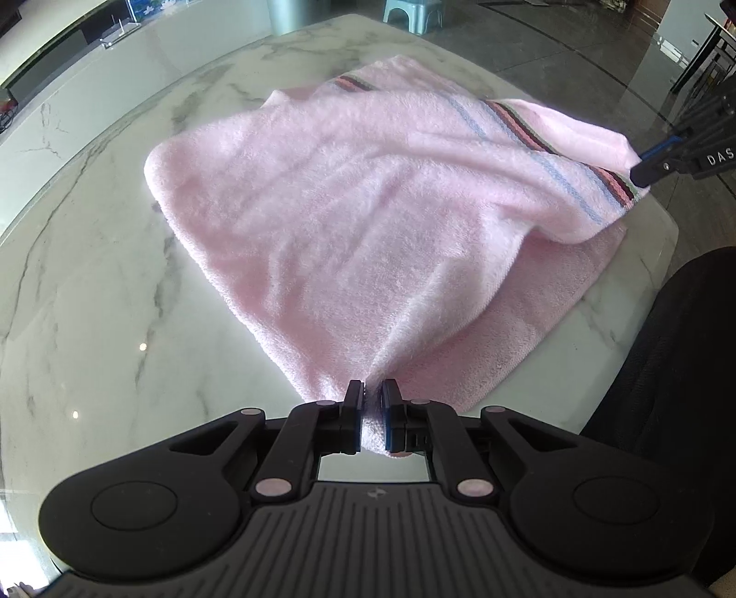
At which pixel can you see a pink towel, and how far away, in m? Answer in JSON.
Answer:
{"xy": [368, 207], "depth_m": 0.228}

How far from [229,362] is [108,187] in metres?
0.240

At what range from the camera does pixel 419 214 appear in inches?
8.90

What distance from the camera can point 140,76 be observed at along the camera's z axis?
0.823m

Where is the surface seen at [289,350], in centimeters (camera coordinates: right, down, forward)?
(-4.8, 2.4, 19.0)

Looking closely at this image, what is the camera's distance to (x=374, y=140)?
0.256m

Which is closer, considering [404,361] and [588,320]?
[404,361]

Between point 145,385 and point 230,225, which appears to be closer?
point 145,385

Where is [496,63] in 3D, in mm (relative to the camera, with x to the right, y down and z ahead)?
(461, -927, 1008)

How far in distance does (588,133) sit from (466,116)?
0.120 m

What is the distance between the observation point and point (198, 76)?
0.320 m

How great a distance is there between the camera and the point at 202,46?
90.8 centimetres

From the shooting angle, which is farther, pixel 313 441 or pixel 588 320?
pixel 588 320

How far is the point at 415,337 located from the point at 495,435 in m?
0.087

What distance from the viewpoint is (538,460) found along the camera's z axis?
0.210ft

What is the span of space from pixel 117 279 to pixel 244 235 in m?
0.112

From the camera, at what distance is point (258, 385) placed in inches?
7.51

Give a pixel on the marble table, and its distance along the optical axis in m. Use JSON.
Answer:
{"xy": [92, 299], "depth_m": 0.203}

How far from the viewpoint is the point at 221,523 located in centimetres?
4.7
